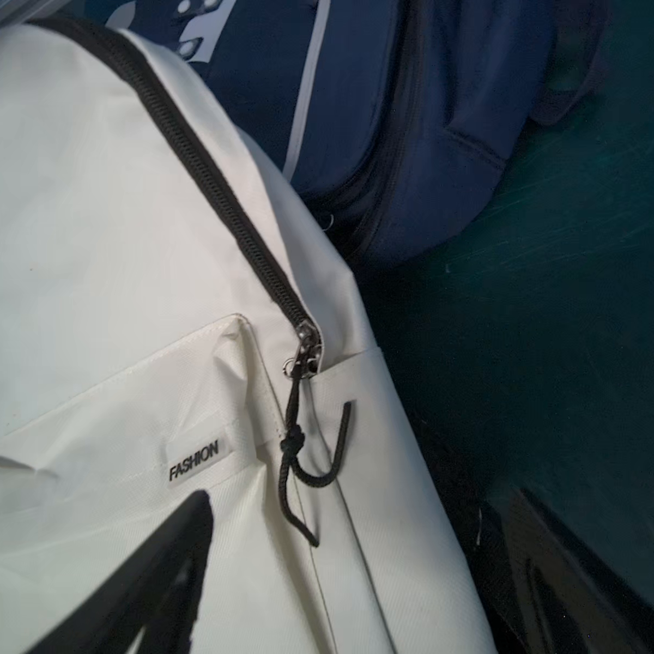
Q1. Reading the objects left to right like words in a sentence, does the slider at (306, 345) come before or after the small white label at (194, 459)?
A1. After

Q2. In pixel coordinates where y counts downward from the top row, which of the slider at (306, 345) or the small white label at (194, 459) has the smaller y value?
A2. The slider

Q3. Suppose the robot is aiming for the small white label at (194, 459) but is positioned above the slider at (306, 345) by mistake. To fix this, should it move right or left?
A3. Left

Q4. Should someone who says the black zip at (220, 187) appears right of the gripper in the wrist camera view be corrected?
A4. Yes

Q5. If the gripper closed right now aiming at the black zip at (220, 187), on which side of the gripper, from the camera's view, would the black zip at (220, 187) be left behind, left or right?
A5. Left

